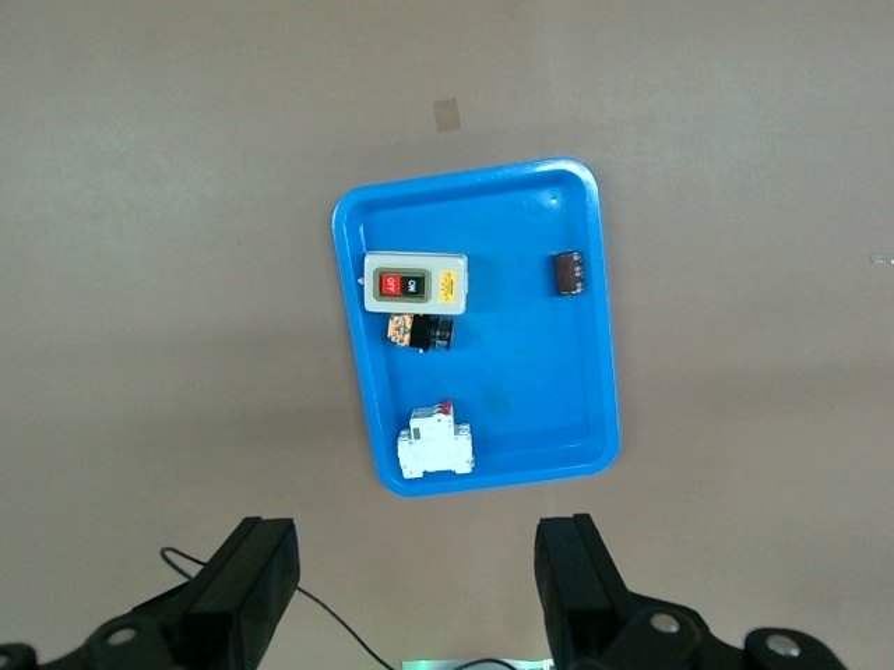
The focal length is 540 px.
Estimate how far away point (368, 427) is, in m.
0.608
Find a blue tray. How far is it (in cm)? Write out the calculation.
Location: (545, 377)
Edges: (460, 172), (502, 486)
Size in pixels = sqrt((502 - 460)^2 + (486 - 172)^2) = 317 px
Real size: about 33.1 cm
Distance = focal length * real size / size in pixels = 540 * 33.1 / 317 = 56.4 cm
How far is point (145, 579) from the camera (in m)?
0.657
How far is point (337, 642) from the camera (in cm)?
67.1
